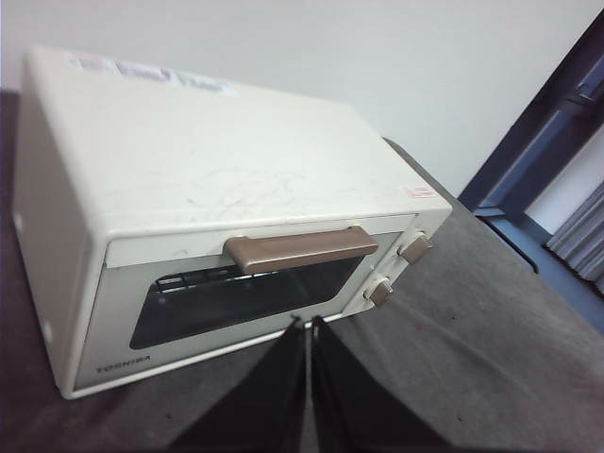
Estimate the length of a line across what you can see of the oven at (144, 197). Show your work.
Physical span ~ 38.5 cm
Edges: (18, 234), (372, 131)
Apparent span = sqrt((372 - 18)**2 + (234 - 131)**2) = 369 px
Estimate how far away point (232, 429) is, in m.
0.070
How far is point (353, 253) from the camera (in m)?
0.343
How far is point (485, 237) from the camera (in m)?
0.978
